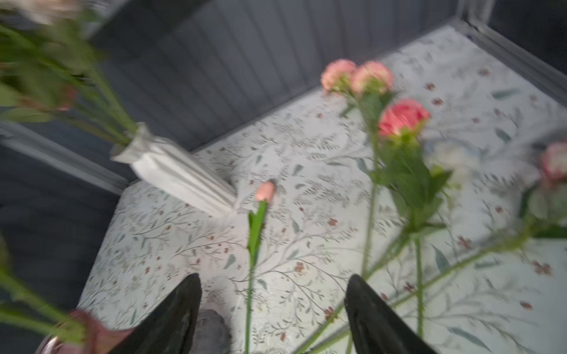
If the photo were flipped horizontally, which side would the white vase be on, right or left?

right

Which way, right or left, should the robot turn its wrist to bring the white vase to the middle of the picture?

left

